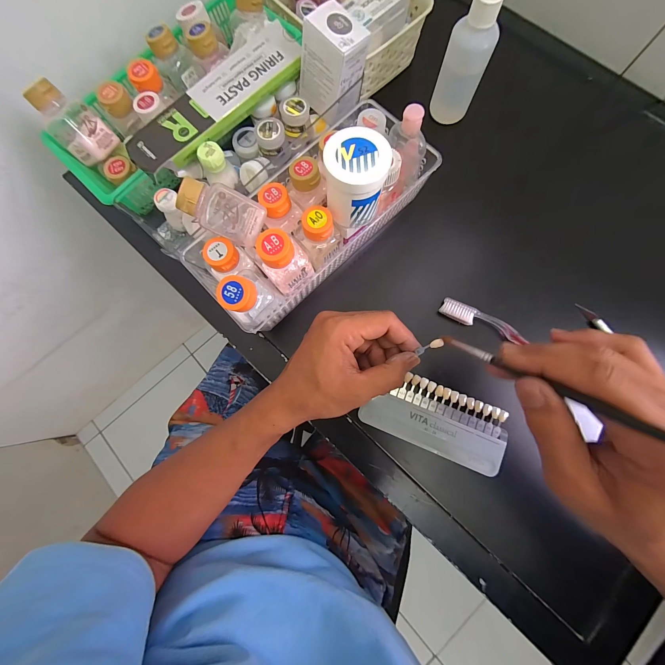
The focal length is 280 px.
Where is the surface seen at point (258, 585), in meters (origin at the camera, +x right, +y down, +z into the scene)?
(-0.069, 0.233, 0.259)

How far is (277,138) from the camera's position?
0.999 ft

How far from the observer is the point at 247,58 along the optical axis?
0.950 ft

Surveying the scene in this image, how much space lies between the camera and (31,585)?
206 millimetres

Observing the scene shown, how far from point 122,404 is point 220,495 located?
2.879 ft

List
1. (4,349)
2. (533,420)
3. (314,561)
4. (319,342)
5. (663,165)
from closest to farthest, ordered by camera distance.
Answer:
(533,420)
(319,342)
(314,561)
(663,165)
(4,349)

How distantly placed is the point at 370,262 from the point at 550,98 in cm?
41.0

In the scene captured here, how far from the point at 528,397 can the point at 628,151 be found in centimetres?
51.7

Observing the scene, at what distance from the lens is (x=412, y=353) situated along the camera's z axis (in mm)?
254

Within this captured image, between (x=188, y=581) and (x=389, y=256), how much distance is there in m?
0.665

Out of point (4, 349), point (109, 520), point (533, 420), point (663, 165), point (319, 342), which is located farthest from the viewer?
point (4, 349)

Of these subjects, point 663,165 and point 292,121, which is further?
point 663,165

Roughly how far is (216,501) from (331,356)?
7.91 inches

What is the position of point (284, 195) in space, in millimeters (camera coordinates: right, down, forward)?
(-47, -133, 272)

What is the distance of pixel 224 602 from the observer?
251mm

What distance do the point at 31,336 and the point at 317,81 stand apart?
70.4 cm

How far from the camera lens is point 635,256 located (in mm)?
445

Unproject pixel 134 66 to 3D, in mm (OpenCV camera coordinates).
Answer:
(-212, -285, 301)

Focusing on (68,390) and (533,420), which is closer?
(533,420)

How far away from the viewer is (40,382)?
0.671m

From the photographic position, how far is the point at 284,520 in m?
0.345

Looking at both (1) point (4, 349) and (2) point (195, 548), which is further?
(1) point (4, 349)

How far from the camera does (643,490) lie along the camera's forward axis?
14.2 cm
